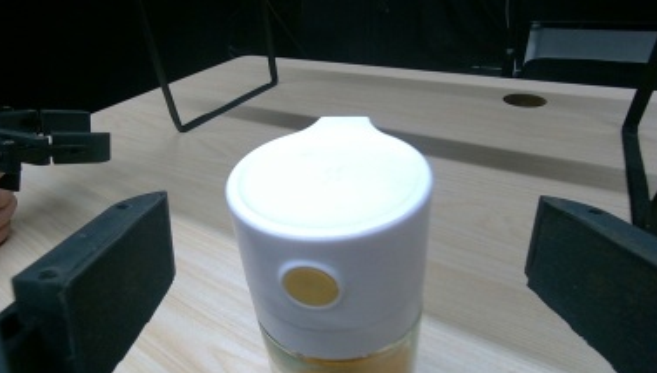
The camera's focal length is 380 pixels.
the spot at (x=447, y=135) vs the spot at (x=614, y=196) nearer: the spot at (x=614, y=196)
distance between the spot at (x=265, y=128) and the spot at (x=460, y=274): 13.5 in
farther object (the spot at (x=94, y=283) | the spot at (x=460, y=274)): the spot at (x=460, y=274)
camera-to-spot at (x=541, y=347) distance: 9.6 in
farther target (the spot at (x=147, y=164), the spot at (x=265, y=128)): the spot at (x=265, y=128)
